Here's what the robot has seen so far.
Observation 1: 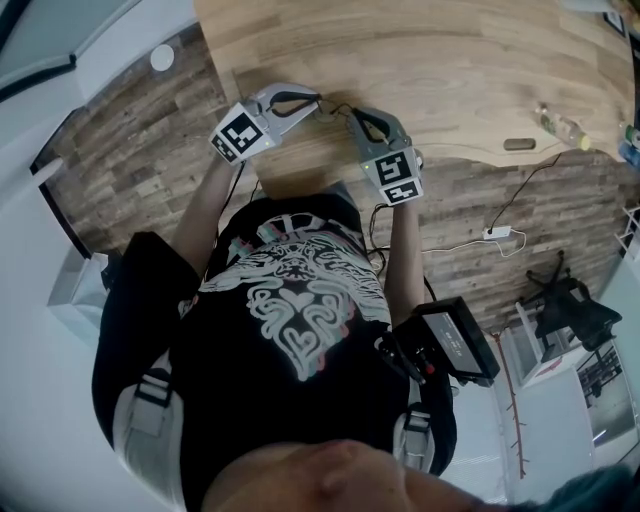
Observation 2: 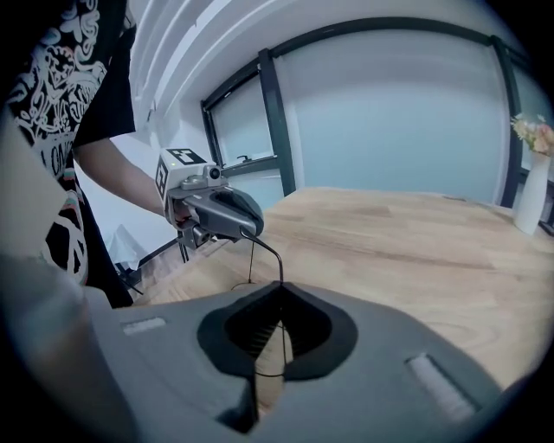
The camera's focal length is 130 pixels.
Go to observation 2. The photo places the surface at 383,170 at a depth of 26.6 inches.
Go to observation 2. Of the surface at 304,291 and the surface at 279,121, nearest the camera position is the surface at 304,291.
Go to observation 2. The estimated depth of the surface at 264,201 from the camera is 52.0 inches.
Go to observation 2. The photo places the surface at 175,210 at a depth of 6.3 inches.
